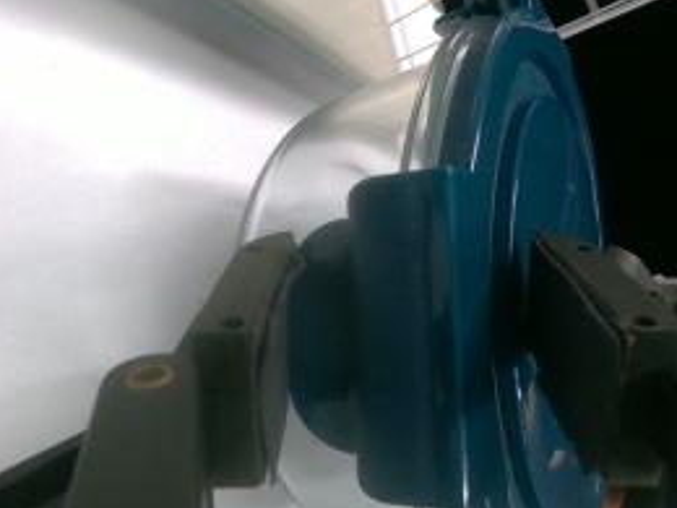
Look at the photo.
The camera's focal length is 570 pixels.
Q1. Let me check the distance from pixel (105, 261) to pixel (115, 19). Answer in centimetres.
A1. 7.8 centimetres

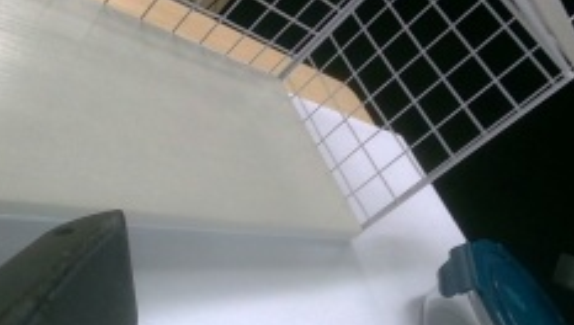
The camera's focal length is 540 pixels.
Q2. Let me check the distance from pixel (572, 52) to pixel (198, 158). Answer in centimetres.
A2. 21.7 centimetres

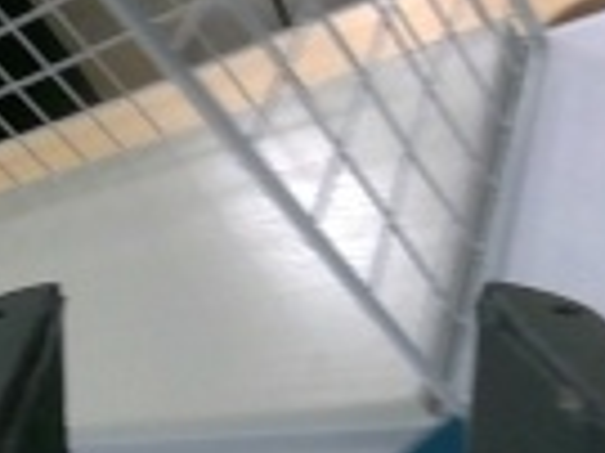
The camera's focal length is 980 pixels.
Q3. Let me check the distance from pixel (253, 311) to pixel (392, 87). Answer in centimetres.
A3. 9.9 centimetres

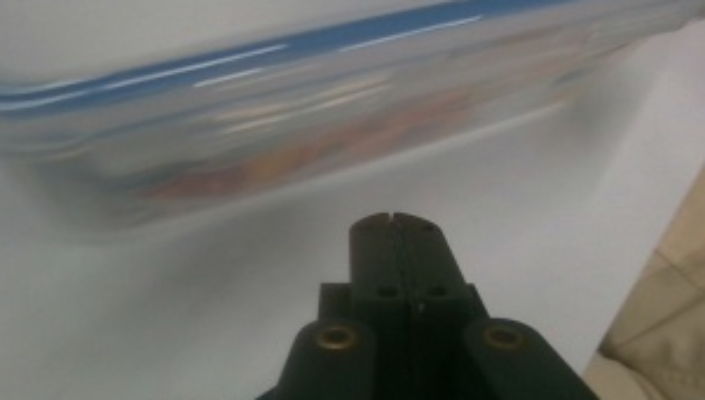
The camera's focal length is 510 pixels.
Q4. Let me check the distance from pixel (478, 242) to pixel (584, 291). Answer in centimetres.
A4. 4.0 centimetres

